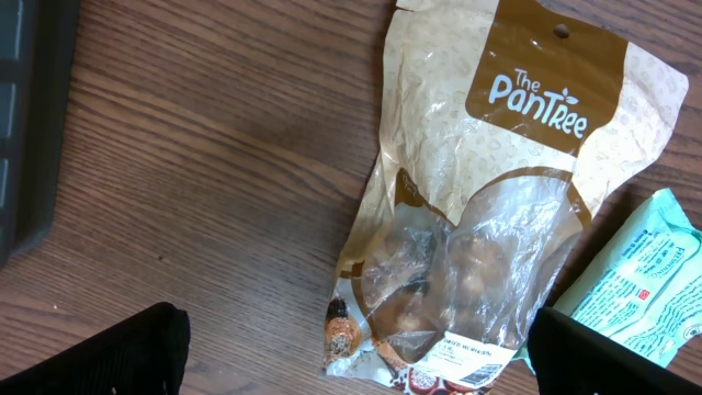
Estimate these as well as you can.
Projected onto the approach axis, the distance from the fingertips to the teal packet at (632, 297) comes to 7.4 centimetres.
The gripper is lined up with the Pantree snack bag at (532, 103) once it moves 8.1 centimetres to the right and 4.1 centimetres up.
The horizontal offset in the image from the tool tip to the teal packet at (632, 297) is 14.9 centimetres to the right.
